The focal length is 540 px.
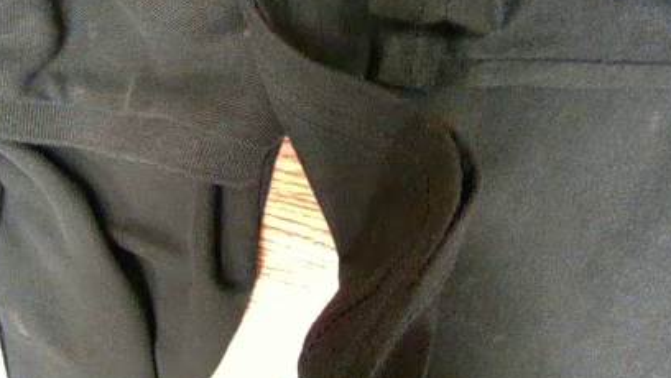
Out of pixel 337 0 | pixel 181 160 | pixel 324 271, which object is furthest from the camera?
pixel 324 271

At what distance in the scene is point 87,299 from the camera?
0.684ft

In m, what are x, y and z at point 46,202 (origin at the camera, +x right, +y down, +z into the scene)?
(-0.111, 0.005, 0.203)

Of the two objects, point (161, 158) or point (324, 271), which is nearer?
point (161, 158)

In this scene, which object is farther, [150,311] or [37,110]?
[150,311]

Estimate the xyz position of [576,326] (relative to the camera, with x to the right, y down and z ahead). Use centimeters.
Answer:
(8.0, 4.6, 17.6)

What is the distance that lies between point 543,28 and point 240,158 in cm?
9.9

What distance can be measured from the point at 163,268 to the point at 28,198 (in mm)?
60

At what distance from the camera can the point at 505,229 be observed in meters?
0.173

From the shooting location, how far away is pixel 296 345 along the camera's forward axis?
8.39 inches

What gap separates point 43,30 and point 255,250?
104 mm

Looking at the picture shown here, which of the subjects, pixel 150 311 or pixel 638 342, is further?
pixel 150 311

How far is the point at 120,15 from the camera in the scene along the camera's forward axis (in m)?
0.176

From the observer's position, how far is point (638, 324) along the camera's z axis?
6.81 inches

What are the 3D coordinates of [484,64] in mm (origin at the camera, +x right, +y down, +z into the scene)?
(44, -36, 161)

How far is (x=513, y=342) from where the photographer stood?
0.182 m

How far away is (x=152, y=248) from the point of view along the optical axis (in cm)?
20.3

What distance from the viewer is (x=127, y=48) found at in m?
0.180

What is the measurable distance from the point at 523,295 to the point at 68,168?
17.1cm

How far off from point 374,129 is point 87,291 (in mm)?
135

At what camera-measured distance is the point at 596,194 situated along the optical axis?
0.543ft

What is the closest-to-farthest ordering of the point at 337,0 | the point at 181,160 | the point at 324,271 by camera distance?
1. the point at 337,0
2. the point at 181,160
3. the point at 324,271

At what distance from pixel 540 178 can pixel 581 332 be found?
0.182 feet
